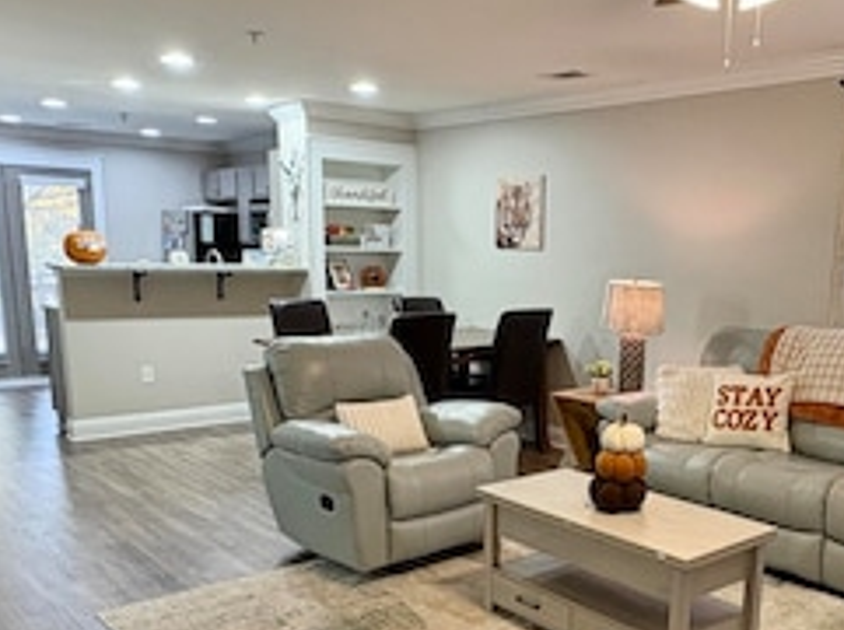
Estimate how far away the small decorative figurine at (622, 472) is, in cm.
299.0
